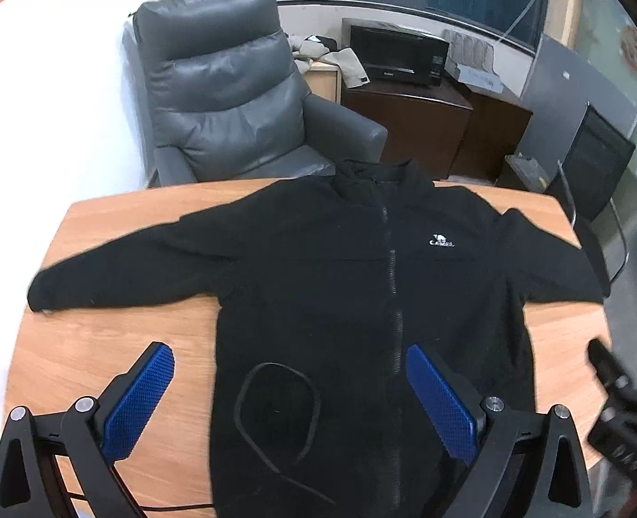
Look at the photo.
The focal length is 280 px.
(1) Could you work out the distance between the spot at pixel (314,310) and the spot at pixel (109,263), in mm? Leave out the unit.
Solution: 363
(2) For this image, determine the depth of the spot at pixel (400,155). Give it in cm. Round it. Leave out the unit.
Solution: 133
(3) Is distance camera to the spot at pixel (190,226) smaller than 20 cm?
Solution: No
